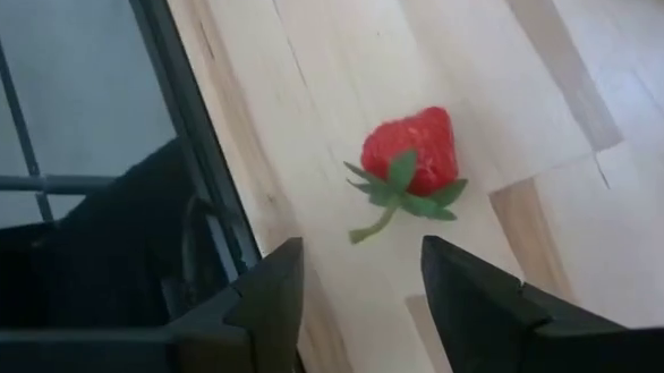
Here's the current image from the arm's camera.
**Is the distance from the camera to point (170, 61) greater than the distance to point (375, 369)?**
Yes

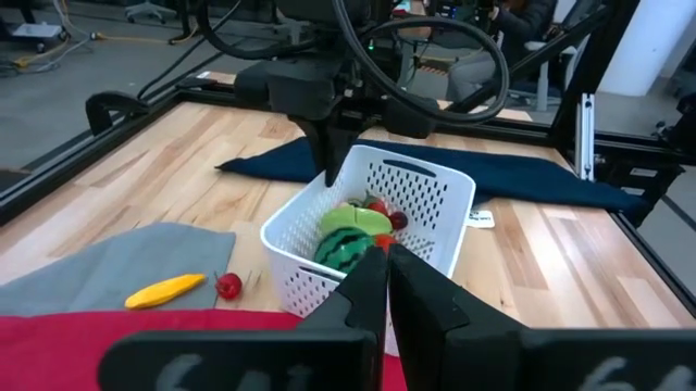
**Is the distance from the camera to point (139, 118) greater than the distance to point (374, 194)?**
Yes

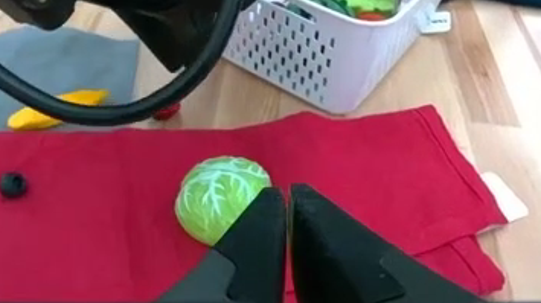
**Is the distance from the camera to point (73, 57) greater than the distance to point (9, 241)?**
Yes

